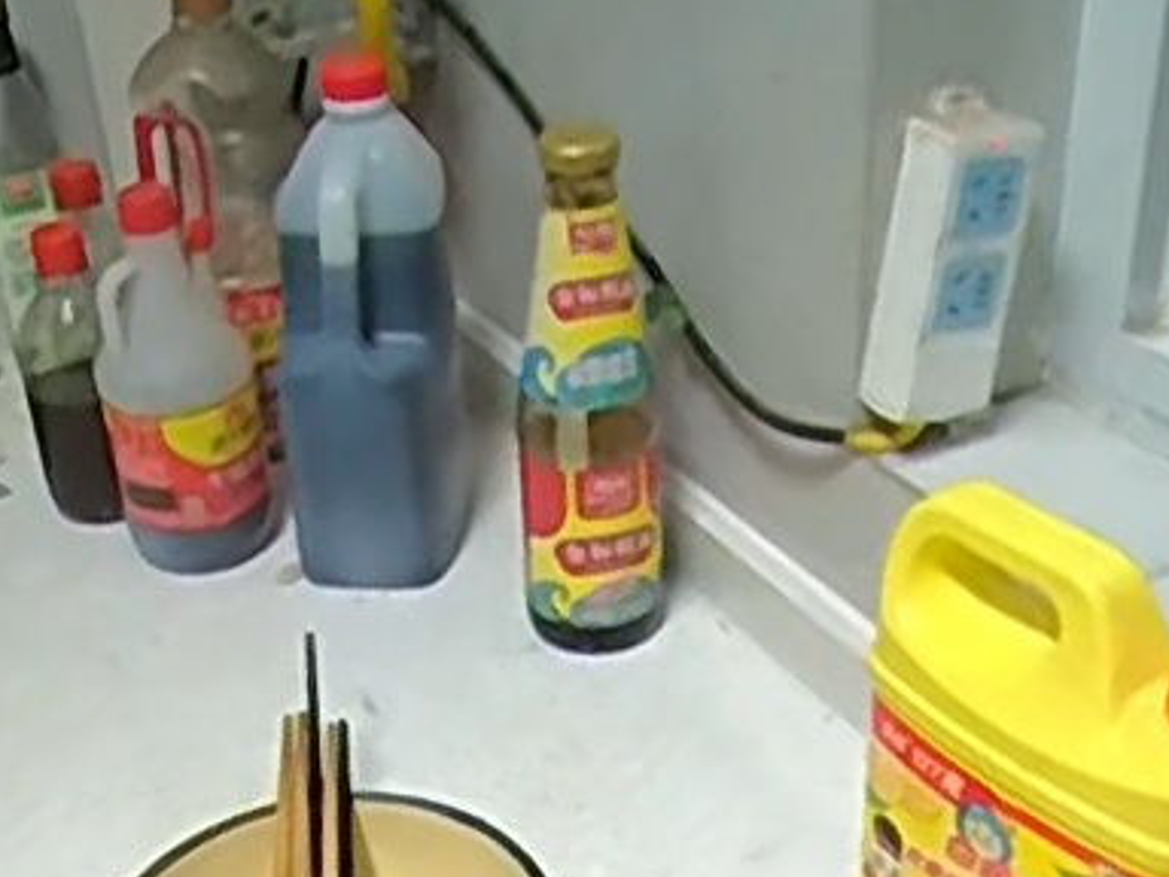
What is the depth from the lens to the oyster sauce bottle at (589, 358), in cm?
86.9
